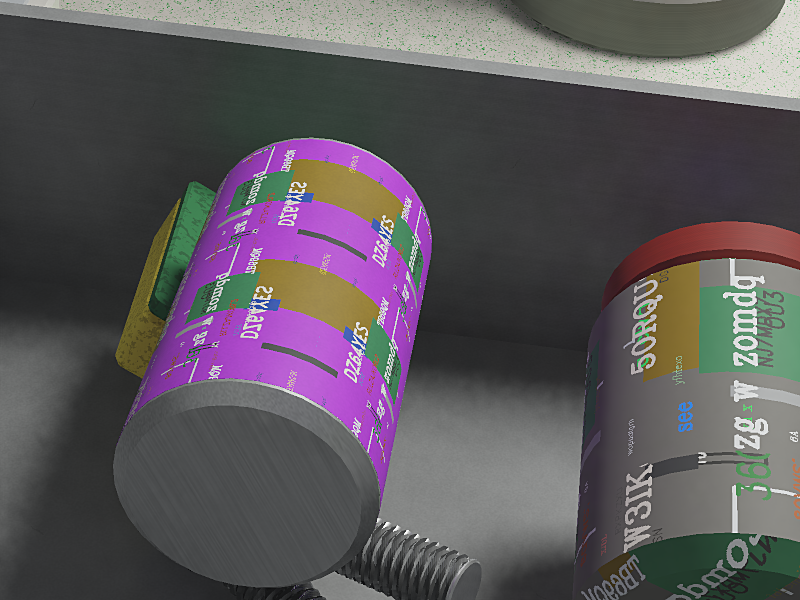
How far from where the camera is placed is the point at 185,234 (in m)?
0.56

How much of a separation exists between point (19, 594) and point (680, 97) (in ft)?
0.85

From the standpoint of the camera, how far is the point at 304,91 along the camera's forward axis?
1.929 ft

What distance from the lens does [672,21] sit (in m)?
0.78

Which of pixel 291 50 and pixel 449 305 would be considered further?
pixel 449 305

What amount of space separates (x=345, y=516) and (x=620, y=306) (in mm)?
117

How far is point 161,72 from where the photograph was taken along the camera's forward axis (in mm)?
589

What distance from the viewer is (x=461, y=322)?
65.0 centimetres

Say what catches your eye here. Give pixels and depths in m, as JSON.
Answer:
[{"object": "can", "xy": [280, 369], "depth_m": 0.426}]

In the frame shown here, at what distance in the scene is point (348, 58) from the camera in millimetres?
577

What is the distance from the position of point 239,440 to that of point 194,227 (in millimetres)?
156

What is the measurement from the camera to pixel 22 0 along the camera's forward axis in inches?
30.18

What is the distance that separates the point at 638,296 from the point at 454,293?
14.5 cm

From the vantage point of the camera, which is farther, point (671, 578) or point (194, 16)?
point (194, 16)

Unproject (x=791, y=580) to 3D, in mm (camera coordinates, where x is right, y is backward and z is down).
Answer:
(95, -437, 68)

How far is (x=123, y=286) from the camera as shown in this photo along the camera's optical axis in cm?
65.7

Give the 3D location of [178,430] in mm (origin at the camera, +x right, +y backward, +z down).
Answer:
(-52, -426, 31)

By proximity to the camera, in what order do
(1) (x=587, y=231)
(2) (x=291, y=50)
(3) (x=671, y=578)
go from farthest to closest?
(1) (x=587, y=231) → (2) (x=291, y=50) → (3) (x=671, y=578)
